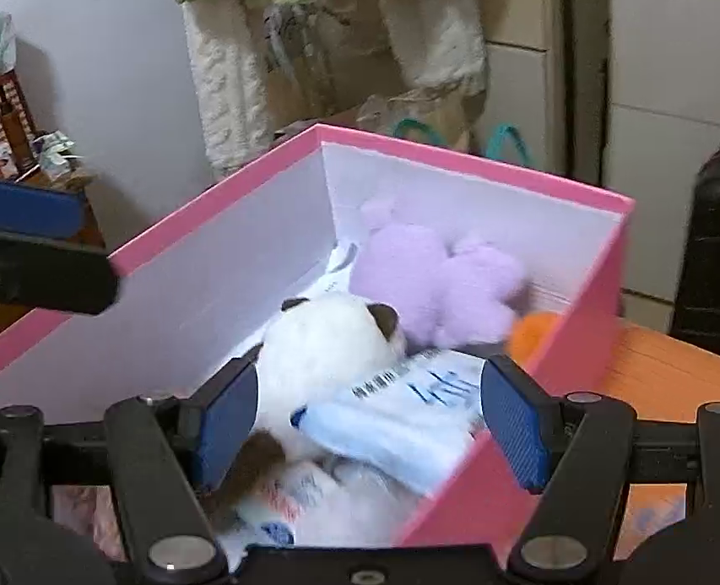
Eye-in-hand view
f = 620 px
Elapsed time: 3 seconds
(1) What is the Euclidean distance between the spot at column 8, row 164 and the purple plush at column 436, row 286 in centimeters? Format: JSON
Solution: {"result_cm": 99.3}
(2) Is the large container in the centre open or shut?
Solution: Open.
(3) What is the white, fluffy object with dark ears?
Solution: It is a plush toy resembling an animal.
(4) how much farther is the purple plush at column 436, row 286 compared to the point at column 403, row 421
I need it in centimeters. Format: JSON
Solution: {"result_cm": 9.2}
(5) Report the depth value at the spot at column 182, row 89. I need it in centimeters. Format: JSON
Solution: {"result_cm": 149.0}
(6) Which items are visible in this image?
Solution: The image shows a pink-rimmed box holding a white plush with dark ears, a purple plush, packets and an orange object, with gripper jaws in front.
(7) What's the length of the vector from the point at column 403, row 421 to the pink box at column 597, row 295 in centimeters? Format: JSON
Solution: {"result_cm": 10.0}
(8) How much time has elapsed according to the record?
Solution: The elapsed time is 3 seconds.
